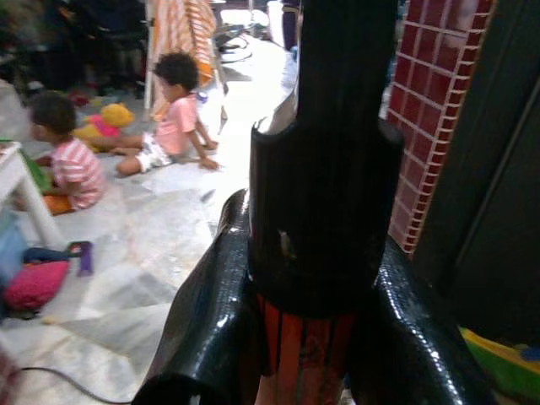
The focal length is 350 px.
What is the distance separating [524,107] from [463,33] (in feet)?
0.50

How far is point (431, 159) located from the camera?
0.55 meters

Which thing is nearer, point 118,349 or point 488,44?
point 488,44

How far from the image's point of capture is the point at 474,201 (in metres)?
0.61

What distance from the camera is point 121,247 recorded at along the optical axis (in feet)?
3.96

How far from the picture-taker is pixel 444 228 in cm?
63.3

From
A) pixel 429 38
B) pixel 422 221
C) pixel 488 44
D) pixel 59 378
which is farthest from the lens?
pixel 59 378

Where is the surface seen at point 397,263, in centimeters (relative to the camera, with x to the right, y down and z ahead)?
(2.3, 1.1, 6.4)

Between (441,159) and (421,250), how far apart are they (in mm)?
199

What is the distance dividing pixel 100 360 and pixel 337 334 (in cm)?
101.2

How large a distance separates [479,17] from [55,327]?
45.69 inches

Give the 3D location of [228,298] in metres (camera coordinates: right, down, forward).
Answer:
(-0.007, 0.015, 0.056)

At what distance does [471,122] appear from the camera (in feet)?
1.65

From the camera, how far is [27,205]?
1050mm

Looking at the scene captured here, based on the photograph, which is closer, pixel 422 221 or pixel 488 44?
pixel 488 44

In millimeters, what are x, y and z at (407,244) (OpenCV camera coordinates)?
(254, 77, 652)

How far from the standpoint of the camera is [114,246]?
1211mm

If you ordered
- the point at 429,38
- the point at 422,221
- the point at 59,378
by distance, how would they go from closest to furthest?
the point at 429,38
the point at 422,221
the point at 59,378

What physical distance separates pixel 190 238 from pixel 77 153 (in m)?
0.55

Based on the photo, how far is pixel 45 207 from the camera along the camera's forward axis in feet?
3.63

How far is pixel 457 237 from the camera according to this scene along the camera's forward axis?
655 mm

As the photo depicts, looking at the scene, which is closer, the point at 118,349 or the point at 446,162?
the point at 446,162
